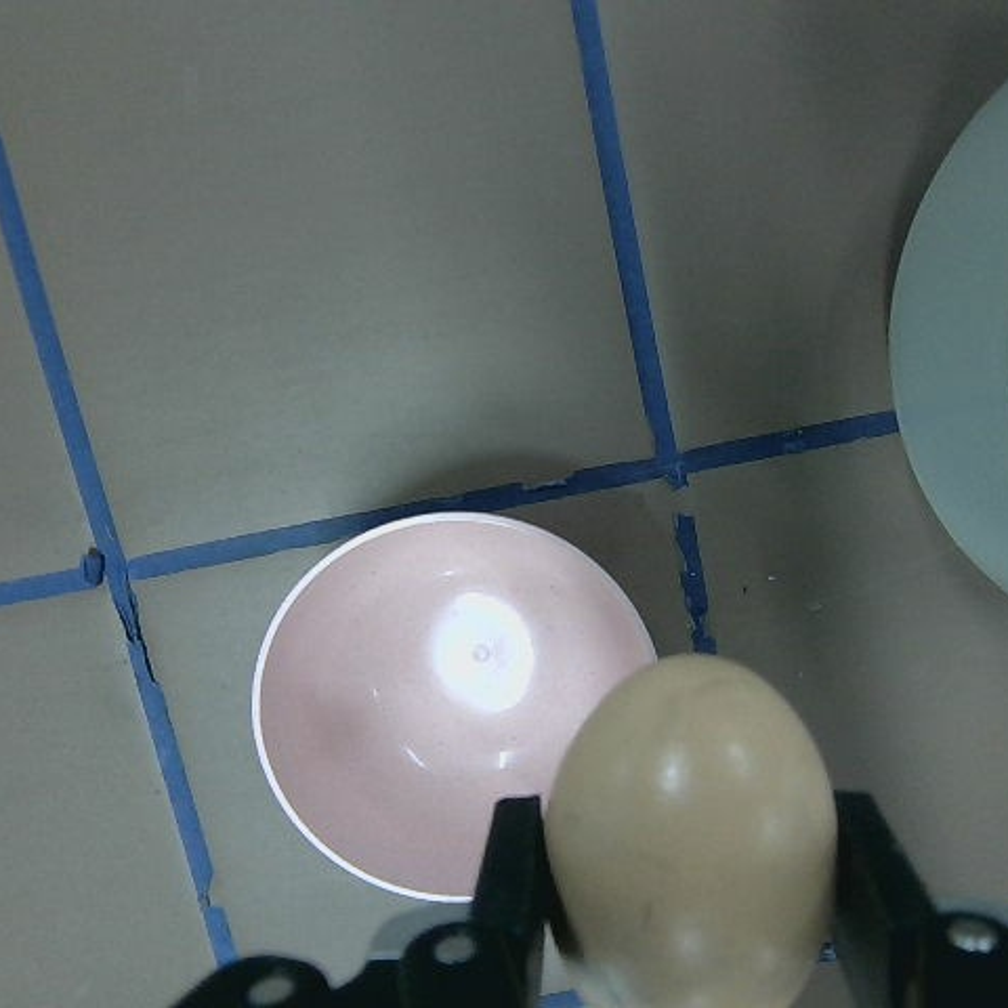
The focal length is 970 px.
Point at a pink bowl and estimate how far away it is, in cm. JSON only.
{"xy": [435, 662], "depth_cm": 40.8}
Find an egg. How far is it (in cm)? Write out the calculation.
Location: (691, 828)
Edges: (547, 831), (836, 831)
Apparent span = 836 - 547 = 289 px
Real span ~ 4.3 cm
Depth = focal length * real span / apparent span = 970 * 4.3 / 289 = 14.4 cm
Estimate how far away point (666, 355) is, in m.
0.40
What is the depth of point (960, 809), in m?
0.44
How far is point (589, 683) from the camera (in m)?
0.40
